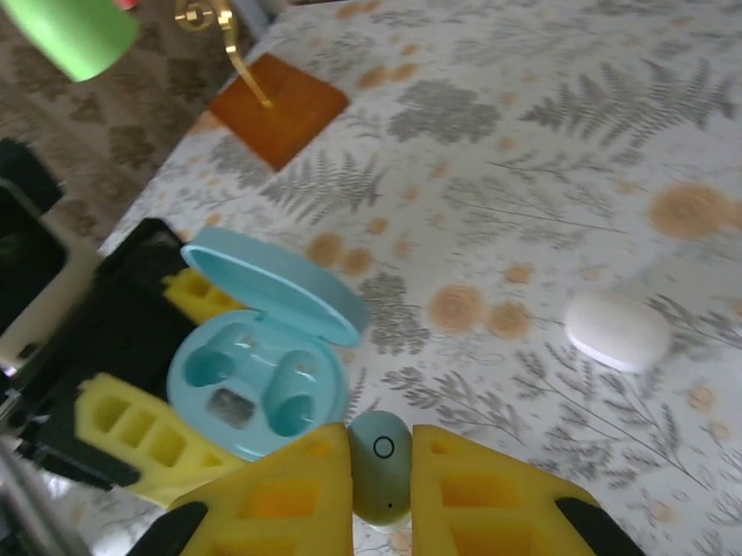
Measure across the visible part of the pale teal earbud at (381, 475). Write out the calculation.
Actual span: about 2.2 cm
Edges: (378, 410), (385, 525)
Span in pixels = sqrt((385 - 378)^2 + (525 - 410)^2) = 115 px
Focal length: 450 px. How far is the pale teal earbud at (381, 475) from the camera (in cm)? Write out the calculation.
Depth = focal length * actual span / span in pixels = 450 * 2.2 / 115 = 8.6 cm
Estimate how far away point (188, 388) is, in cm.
13.7
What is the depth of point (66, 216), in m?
0.64
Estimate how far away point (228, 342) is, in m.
0.15
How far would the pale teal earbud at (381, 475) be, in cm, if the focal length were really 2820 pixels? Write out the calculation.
Depth = focal length * actual span / span in pixels = 2820 * 2.2 / 115 = 53.9 cm
